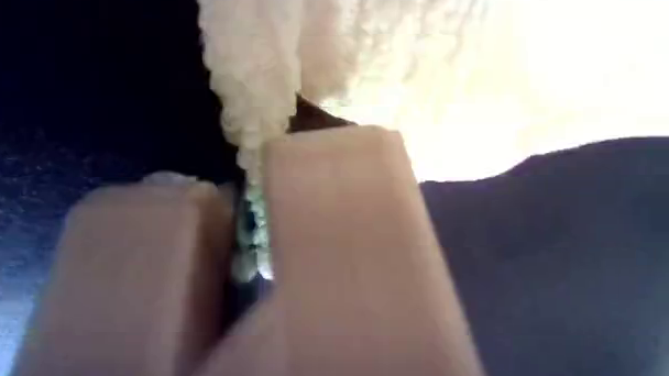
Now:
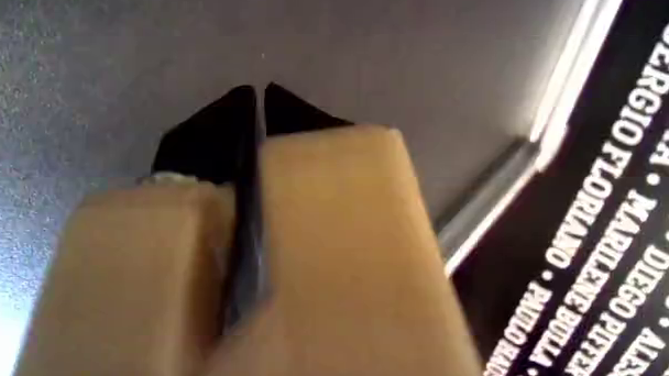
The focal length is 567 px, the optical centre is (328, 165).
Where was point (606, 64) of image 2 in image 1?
out of view
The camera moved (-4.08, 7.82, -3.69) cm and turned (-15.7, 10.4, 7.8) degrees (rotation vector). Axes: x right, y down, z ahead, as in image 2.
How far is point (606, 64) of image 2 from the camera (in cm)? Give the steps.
Same point in image 1: out of view, so can't triangulate
Depth ≈ 56.6 cm
